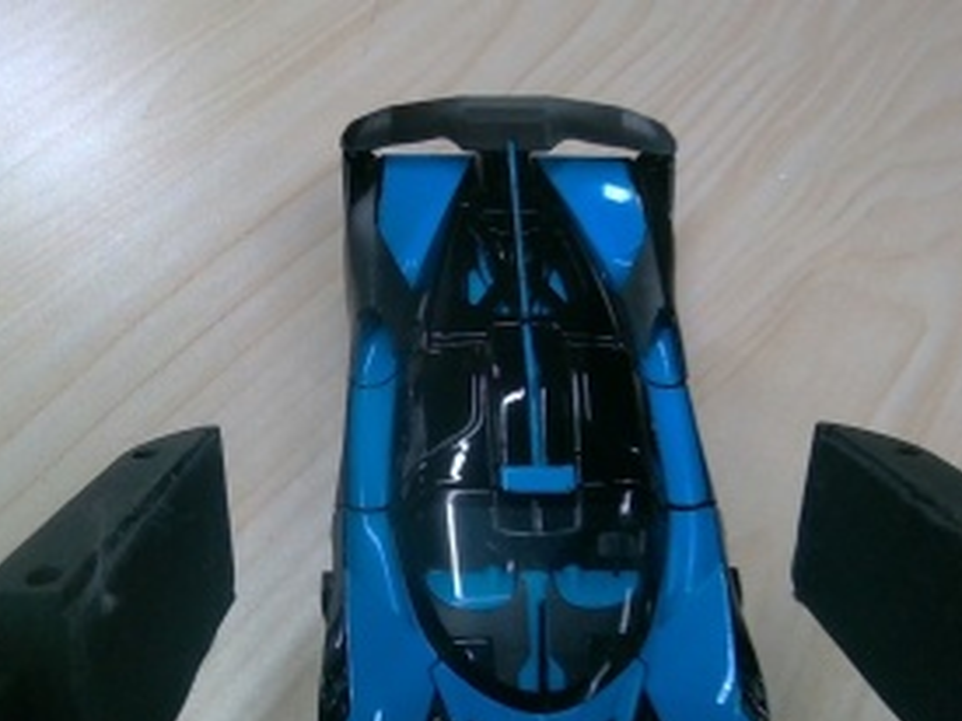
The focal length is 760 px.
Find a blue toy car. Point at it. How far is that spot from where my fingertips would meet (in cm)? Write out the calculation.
Where the fingertips would meet: at (506, 471), depth ≈ 11.4 cm
Blue toy car: at (522, 526), depth ≈ 11.9 cm
Forward = object depth − fingertip depth = 11.9 − 11.4 = 0.5 cm
Right of the fingertips ≈ 0.3 cm
Down from the fingertips ≈ 0.9 cm
Straight-line distance = √(forward² + right² + down²) = √(0.5² + 0.3² + 0.9²) = 1.1 cm
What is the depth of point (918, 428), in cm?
16.3
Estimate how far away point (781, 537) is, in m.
0.15
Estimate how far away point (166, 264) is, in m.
0.18
